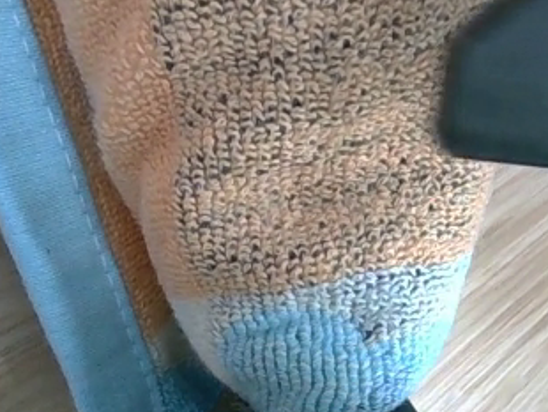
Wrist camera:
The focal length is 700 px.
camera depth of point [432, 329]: 0.104 m.
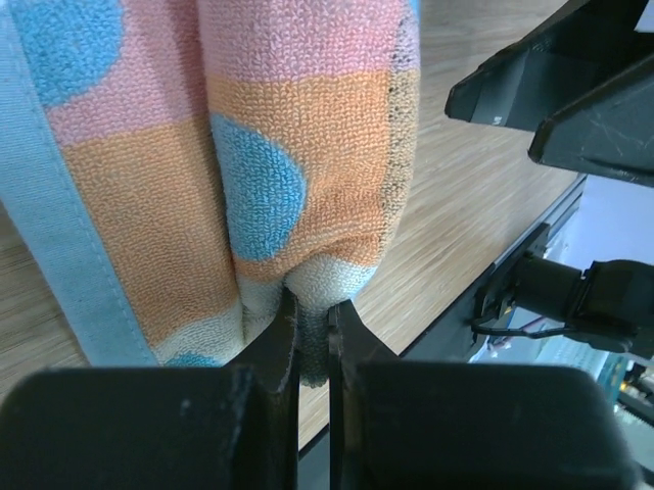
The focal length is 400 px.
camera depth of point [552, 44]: 0.175 m.
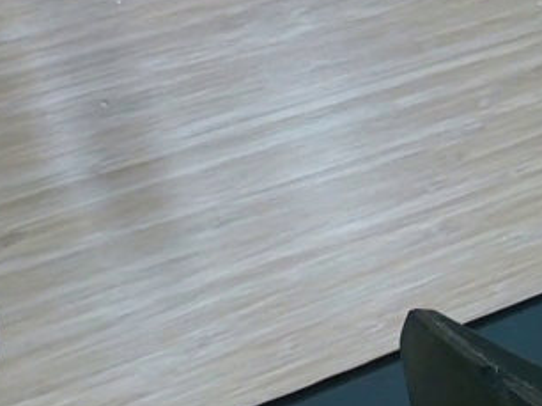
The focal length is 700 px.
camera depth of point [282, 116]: 0.319 m.
